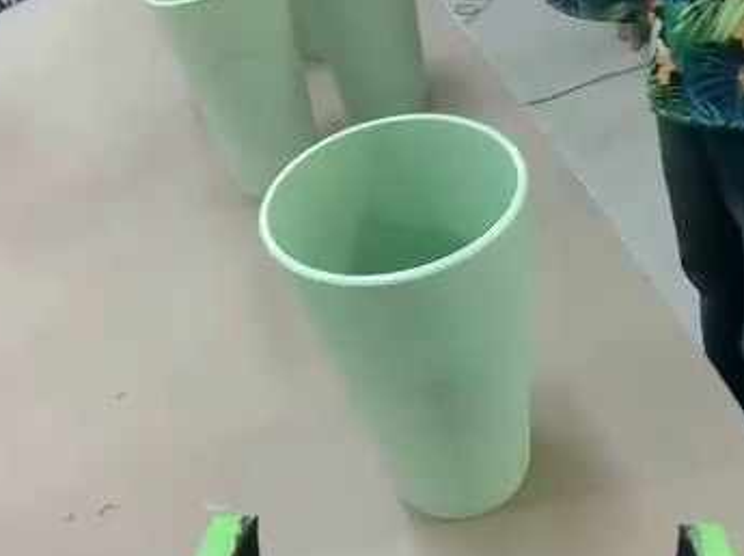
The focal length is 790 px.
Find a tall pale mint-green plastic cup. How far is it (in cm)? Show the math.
Location: (397, 223)
Endpoints: (395, 117), (395, 488)
Size in pixels = 488 − 117 = 371 px
Real size ≈ 15.2 cm
Distance from the camera = focal length × real size ÷ size in pixels = 790 × 15.2 ÷ 371 = 32.4 cm
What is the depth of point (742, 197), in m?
0.680
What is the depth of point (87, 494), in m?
0.399
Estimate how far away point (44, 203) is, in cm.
67.0
